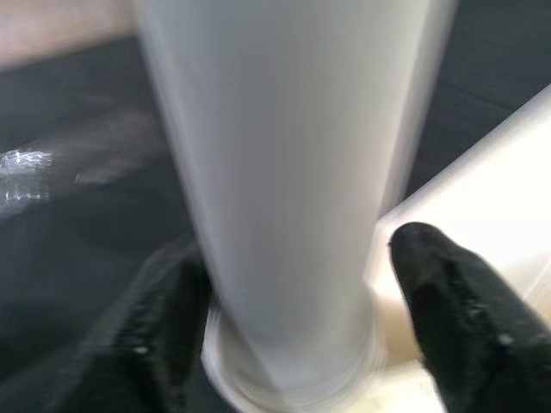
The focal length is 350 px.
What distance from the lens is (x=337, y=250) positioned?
0.067 meters

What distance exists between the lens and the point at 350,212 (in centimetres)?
6.3

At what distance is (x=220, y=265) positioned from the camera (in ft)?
0.236

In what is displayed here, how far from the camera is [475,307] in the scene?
0.064 m

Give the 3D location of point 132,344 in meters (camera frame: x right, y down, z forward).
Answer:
(-0.024, 0.025, 0.060)

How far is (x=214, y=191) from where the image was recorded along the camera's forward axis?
0.200 feet

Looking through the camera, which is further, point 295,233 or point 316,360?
point 316,360

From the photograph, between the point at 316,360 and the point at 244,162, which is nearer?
the point at 244,162

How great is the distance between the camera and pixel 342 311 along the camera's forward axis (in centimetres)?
8.2

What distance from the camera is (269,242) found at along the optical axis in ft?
0.212

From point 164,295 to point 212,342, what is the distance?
0.028m

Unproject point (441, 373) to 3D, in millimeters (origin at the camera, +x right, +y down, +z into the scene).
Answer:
(34, 35, 71)

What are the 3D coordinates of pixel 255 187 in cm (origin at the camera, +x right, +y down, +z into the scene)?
(-0.3, -0.3, 6.0)

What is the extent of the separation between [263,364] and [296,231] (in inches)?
1.75

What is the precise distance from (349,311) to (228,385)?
0.123 feet

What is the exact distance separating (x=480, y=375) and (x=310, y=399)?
0.046 meters

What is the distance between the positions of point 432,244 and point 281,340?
0.139 ft

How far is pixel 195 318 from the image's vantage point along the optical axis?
7.7 cm

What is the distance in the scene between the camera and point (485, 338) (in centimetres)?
6.1
